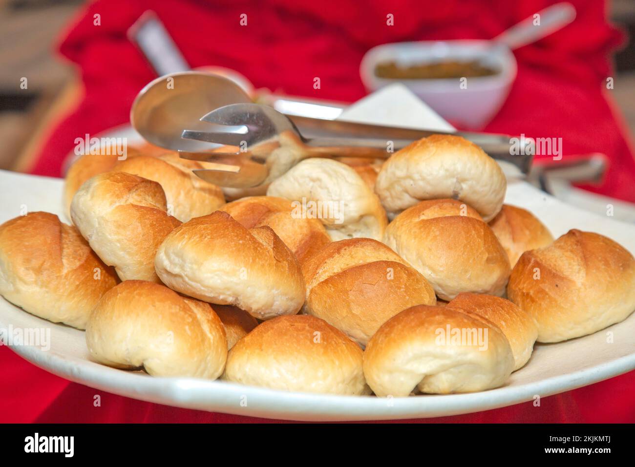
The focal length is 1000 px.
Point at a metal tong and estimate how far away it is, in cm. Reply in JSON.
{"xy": [288, 147], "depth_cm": 55.0}
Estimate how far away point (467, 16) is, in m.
0.894
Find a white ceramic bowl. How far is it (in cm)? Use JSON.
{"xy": [450, 90], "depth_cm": 75.7}
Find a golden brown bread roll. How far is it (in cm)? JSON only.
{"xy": [232, 265], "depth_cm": 46.7}
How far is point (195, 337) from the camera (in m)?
0.461
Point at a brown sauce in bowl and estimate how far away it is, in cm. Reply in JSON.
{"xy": [434, 71], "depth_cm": 81.2}
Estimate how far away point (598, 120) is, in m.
0.810
